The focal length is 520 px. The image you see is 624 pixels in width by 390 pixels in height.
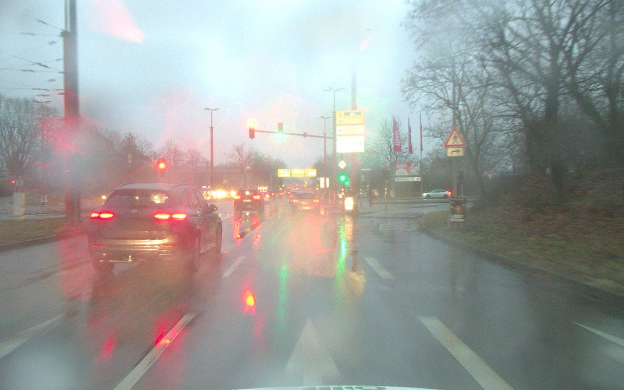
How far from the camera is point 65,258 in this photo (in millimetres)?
8333

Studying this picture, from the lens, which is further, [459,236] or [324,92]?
[324,92]

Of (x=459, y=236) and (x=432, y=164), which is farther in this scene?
(x=432, y=164)

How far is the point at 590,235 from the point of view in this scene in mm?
14347

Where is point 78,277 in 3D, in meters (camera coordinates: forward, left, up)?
(8.42, 3.83, -1.31)

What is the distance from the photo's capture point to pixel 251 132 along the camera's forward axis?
37.9 meters

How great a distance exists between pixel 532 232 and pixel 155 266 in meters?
12.1

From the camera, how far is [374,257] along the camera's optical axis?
118 feet

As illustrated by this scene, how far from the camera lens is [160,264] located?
848 cm

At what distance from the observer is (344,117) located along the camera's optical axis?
38067 millimetres

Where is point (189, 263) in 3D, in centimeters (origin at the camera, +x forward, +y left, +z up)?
(864, 210, -113)

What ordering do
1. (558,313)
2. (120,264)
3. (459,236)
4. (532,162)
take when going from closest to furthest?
(558,313) → (120,264) → (459,236) → (532,162)

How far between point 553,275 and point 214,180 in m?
64.3

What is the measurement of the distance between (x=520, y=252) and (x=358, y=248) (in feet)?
85.4

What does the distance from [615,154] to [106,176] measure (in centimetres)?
2351

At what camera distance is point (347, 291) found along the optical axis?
37.9m

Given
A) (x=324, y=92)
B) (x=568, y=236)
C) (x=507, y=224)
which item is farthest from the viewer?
(x=324, y=92)

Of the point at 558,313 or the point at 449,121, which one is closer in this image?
the point at 558,313

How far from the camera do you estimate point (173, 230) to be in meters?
8.57

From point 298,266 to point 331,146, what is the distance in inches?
340

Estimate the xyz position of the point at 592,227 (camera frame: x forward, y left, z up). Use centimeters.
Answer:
(1470, -772, -95)

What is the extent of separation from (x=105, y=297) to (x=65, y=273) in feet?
2.33

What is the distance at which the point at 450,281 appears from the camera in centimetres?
1949
